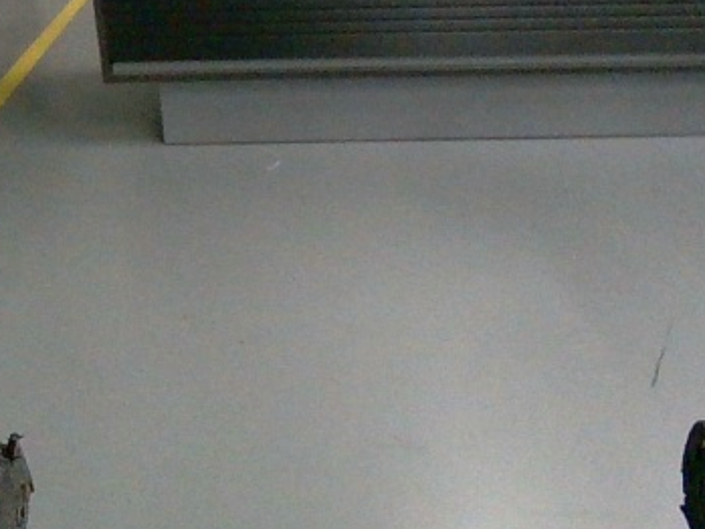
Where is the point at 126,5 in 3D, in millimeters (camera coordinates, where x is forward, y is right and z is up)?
(1419, -405, 467)

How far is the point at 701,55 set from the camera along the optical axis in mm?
1572

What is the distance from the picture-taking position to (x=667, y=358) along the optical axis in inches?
43.37

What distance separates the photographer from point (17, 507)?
9.4 cm

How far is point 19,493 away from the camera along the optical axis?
0.095m

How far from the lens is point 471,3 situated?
1.479m

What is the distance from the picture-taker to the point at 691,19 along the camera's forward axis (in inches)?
60.54

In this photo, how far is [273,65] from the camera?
59.02 inches

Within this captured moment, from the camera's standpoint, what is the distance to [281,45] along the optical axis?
1481 mm

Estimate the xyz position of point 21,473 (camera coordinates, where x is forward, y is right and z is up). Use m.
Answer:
(0.097, -0.041, -0.026)

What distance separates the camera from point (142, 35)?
1448 mm
